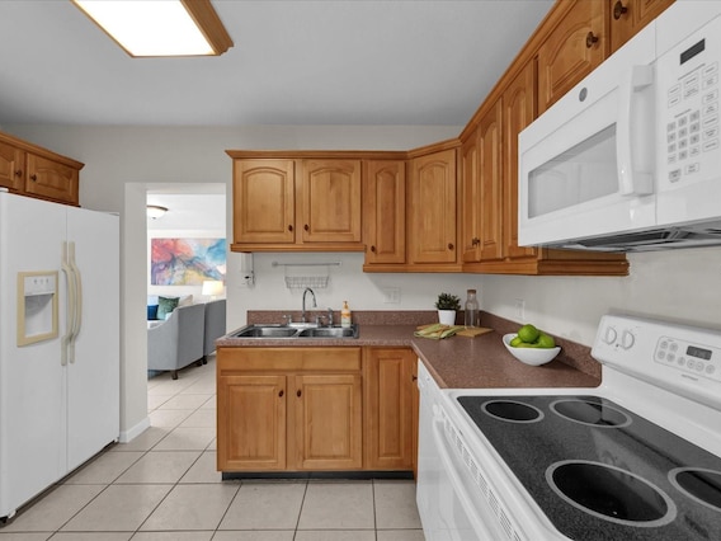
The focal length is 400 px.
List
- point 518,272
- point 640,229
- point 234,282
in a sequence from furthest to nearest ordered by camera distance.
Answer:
point 234,282
point 518,272
point 640,229

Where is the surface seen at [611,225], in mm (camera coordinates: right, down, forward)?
(546, -98, 874)

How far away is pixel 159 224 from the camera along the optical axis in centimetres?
727

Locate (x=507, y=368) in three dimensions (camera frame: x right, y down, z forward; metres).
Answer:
(0.62, 0.42, 1.70)

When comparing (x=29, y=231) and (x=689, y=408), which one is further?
(x=29, y=231)

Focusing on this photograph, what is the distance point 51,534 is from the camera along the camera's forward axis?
2016mm

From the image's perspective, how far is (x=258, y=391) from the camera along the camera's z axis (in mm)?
2430

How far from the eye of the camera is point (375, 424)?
95.6 inches

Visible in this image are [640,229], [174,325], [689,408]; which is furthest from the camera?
[174,325]

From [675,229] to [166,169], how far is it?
125 inches

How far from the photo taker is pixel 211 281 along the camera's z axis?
24.1 ft

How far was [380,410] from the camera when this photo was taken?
2.42 m

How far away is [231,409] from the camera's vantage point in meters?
2.43

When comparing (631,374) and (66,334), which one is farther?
(66,334)

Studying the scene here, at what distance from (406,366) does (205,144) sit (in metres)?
2.23

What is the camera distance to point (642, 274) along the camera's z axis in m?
1.34

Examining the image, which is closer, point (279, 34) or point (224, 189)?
point (279, 34)

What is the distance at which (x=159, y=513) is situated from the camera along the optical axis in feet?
7.12

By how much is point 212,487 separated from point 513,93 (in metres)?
2.64

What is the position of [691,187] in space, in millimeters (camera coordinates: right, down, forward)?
(550, -138, 666)

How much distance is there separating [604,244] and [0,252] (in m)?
2.66

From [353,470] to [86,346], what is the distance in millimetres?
1886

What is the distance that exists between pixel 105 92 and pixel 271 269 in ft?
5.05
